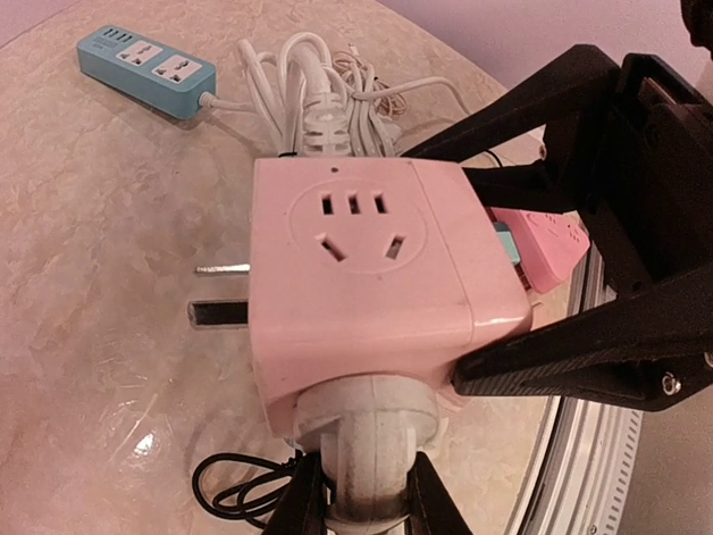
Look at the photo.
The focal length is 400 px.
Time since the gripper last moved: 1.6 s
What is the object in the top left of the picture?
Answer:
It is a power strip with a white cable.
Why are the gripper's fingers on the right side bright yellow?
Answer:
They aren't yellow; the gripper's fingers on the right are black.
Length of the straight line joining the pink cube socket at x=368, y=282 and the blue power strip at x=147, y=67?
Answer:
33.8cm
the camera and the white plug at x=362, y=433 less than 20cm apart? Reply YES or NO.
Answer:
YES
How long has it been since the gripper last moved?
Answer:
1.6 seconds
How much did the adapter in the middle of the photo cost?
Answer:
I can't tell its price from the photo.
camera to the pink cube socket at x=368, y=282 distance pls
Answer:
7.9cm
